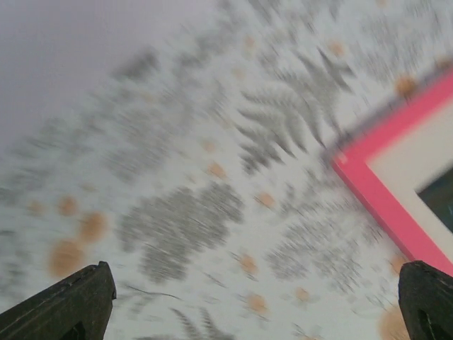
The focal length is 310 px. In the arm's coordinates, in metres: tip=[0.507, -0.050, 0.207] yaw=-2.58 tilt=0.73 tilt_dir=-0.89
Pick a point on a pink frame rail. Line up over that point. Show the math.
Pink frame rail: pixel (406, 233)
Spot straight below the gripper: (279, 265)
Offset right in the picture ≈ 0.112 m
Offset up in the picture ≈ 0.025 m
Picture right, in the arm's axes = (cos(yaw), sin(yaw)) = (cos(-2.58), sin(-2.58)) = (-0.846, -0.533)
Picture up, in the arm's axes = (-sin(yaw), cos(yaw)) = (0.533, -0.846)
Move = offset right × picture right + offset up × picture up = 0.112 × (-0.846, -0.533) + 0.025 × (0.533, -0.846) = (-0.081, -0.081) m
Goal = tip + move = (0.507, -0.050) + (-0.081, -0.081) = (0.426, -0.131) m
Distance to move = √((-0.081)² + (-0.081)²) = 0.115 m
Lined up before the move (within 0.02 m)? 0.115 ≥ 0.02, so no
